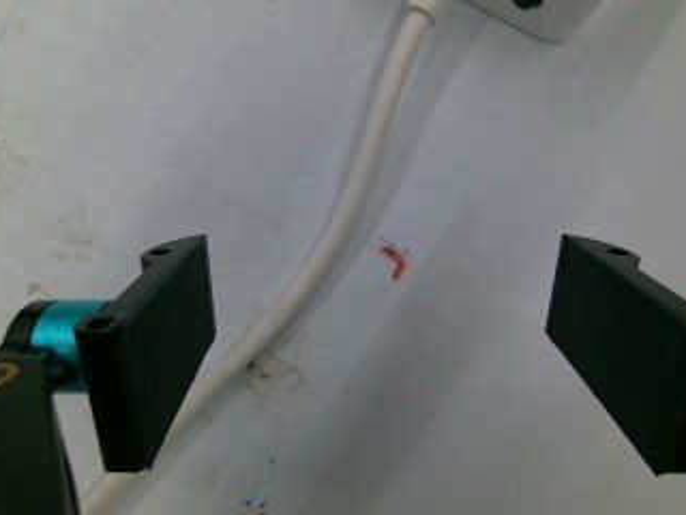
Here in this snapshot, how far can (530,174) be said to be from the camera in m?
0.15

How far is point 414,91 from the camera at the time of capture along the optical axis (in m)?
0.15

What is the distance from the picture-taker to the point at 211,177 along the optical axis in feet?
0.50

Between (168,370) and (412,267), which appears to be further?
(412,267)

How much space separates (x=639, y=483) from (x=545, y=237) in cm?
8.4

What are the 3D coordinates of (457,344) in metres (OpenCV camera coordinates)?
(0.037, 0.028, 0.149)

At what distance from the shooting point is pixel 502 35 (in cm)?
14.7

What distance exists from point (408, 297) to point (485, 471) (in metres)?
0.06

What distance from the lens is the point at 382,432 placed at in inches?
5.94

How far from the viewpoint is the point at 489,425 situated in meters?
0.15

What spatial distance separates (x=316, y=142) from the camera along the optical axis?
0.15m

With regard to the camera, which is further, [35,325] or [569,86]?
[569,86]

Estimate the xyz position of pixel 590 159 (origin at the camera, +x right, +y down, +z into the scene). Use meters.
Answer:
(0.078, -0.031, 0.146)

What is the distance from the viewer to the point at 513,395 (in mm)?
148

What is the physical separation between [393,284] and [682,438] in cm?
8.9

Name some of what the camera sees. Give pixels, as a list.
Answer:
- cord [359, 202]

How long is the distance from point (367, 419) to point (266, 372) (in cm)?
3.6

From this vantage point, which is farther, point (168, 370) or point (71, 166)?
point (71, 166)
